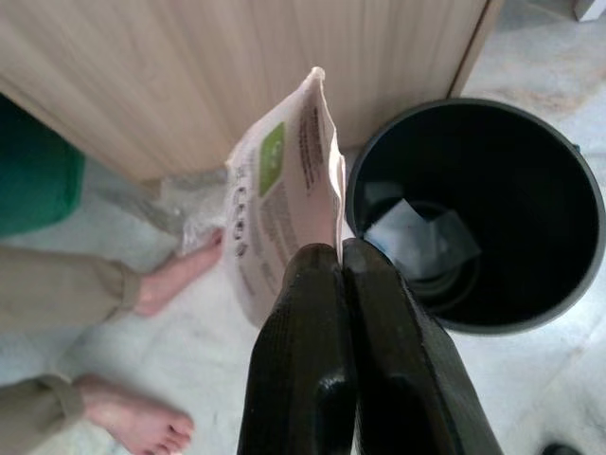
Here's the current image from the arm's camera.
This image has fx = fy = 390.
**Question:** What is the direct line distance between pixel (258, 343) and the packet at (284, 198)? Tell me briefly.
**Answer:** Measured point to point, pixel (258, 343) and the packet at (284, 198) are 0.09 m apart.

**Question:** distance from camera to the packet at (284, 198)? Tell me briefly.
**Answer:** The z-distance from the camera to the packet at (284, 198) is 0.15 m.

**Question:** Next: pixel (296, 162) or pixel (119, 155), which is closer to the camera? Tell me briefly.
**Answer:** Comparing pixel (296, 162) with pixel (119, 155), the nearer to the camera is pixel (296, 162).

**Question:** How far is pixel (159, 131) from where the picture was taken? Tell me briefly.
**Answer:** The distance between the lens and pixel (159, 131) is 0.62 m.

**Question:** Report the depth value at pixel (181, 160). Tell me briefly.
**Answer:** Seen from the camera, pixel (181, 160) lies at a depth of 0.74 m.

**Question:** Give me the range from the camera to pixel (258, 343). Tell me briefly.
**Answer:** From the lens, pixel (258, 343) is about 0.06 m away.

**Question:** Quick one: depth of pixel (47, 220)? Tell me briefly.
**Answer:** The camera is separated from pixel (47, 220) by 0.84 m.

